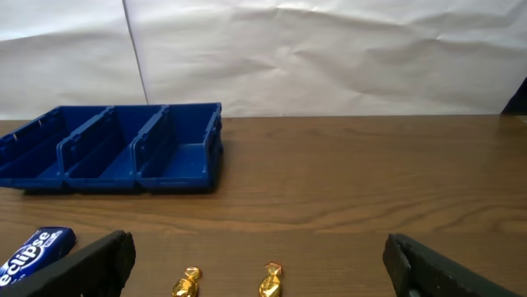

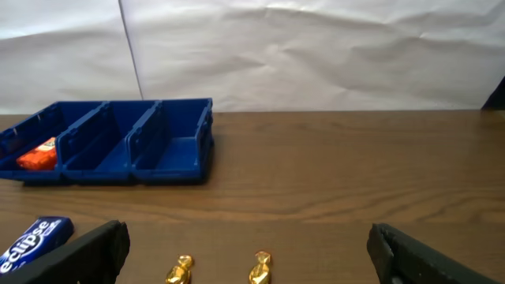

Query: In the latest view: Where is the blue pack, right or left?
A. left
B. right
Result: A
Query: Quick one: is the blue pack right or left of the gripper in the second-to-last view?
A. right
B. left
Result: B
